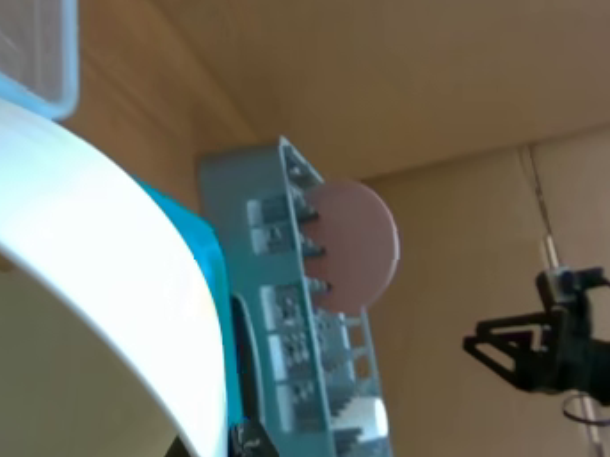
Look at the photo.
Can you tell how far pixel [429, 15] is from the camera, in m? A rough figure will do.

0.75

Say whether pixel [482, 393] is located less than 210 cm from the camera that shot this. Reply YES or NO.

YES

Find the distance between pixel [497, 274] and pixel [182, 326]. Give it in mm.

1152

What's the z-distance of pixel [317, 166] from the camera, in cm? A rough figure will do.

115

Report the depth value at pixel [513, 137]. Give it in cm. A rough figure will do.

116

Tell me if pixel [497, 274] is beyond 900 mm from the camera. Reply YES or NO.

YES

